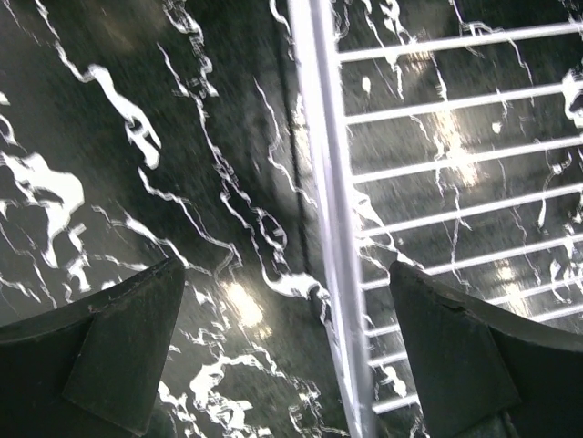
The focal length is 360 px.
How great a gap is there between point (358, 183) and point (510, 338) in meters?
0.145

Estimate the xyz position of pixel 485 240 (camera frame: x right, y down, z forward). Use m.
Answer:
(0.130, 0.012, 0.237)

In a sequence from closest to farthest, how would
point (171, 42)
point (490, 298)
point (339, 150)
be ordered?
point (171, 42), point (339, 150), point (490, 298)

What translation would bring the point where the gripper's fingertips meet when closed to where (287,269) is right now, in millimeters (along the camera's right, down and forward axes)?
(-1, 9, 62)

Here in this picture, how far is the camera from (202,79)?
7.03 inches

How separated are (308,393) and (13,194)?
0.672 feet

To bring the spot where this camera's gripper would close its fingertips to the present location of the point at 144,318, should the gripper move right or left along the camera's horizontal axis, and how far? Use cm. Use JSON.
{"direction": "left", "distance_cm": 4.3}

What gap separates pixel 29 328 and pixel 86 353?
0.012 metres

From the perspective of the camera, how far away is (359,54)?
0.192m

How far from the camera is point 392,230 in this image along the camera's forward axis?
22.0 cm

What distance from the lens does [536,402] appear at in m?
0.065

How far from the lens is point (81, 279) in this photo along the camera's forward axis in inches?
7.42

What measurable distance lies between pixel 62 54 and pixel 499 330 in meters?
0.203

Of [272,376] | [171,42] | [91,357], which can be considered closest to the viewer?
[91,357]

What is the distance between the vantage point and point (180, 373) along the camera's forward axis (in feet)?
0.698

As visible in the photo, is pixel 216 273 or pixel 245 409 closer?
pixel 216 273

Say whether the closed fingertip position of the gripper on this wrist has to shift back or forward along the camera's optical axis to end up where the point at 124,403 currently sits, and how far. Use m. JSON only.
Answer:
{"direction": "back", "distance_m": 0.055}

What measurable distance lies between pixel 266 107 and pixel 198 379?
0.165 m

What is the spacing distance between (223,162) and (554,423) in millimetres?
167

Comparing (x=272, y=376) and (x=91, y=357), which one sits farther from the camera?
(x=272, y=376)

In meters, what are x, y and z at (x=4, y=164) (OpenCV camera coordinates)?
(-0.139, -0.028, 0.169)

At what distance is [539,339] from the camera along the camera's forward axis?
0.069 metres

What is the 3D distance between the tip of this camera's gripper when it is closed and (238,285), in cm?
6.8

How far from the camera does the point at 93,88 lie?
6.67 inches

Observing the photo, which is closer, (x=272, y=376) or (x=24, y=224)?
(x=24, y=224)

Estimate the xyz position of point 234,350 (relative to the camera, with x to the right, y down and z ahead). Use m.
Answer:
(-0.036, 0.078, 0.217)

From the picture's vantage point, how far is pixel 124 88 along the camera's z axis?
0.172 metres
